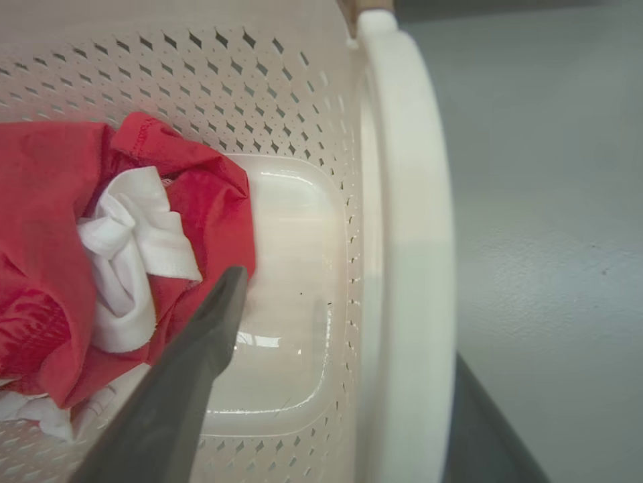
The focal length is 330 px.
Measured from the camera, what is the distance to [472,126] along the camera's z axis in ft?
0.662

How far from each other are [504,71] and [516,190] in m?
0.073

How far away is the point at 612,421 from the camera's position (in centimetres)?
16.2

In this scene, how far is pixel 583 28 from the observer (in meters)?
0.192

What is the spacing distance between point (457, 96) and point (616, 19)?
97mm

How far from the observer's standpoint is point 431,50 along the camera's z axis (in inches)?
8.39

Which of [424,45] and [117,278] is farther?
[424,45]

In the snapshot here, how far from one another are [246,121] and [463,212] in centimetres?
13.6

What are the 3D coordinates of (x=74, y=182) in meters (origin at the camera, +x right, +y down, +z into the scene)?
(-0.122, -0.029, 0.163)

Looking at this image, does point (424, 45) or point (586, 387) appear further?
point (424, 45)

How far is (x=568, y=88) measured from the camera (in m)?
0.190

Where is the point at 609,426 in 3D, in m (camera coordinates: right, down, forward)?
(0.154, 0.098, 0.162)

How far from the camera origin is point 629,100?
18.0cm

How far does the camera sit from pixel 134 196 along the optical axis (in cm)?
17.0

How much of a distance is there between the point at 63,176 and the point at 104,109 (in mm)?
50

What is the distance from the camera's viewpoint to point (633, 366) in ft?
0.539

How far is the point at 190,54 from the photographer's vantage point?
0.524 ft

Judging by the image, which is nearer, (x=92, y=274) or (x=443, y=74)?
(x=92, y=274)

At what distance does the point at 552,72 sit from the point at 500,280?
0.407 feet

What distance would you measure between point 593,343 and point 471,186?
10.8cm

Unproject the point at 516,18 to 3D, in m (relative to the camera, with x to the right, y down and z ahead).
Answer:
(0.118, -0.134, 0.204)
